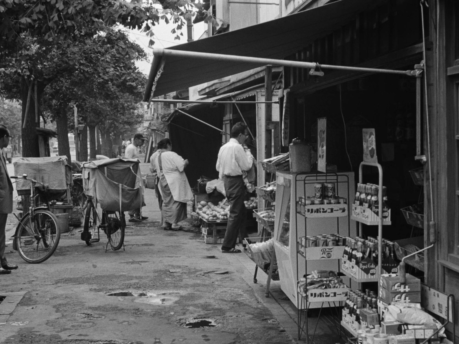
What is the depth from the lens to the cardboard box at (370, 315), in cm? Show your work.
Edges: (359, 317), (378, 317)
Real size across the line of sight ≈ 13.5 cm
Size in pixels = 378 − 359 = 19 px
Focal length ≈ 680 px
Depth = focal length × real size ÷ size in pixels = 680 × 13.5 ÷ 19 = 483.2 cm
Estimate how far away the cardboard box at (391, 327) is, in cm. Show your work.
Edges: (381, 327), (402, 327)
Real size across the line of sight ≈ 14.1 cm
Size in pixels = 402 − 381 = 21 px
Depth = focal length × real size ÷ size in pixels = 680 × 14.1 ÷ 21 = 456.6 cm
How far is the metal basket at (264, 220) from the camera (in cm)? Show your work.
Edges: (270, 209), (270, 233)
Real size across the line of sight ≈ 30.5 cm
Size in pixels = 233 − 209 = 24 px
Depth = focal length × real size ÷ size in pixels = 680 × 30.5 ÷ 24 = 864.2 cm
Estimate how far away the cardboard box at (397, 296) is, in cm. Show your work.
Edges: (378, 295), (420, 298)
Real size across the line of sight ≈ 29.0 cm
Size in pixels = √((420 − 378)² + (298 − 295)²) = 42 px
Depth = focal length × real size ÷ size in pixels = 680 × 29.0 ÷ 42 = 469.5 cm
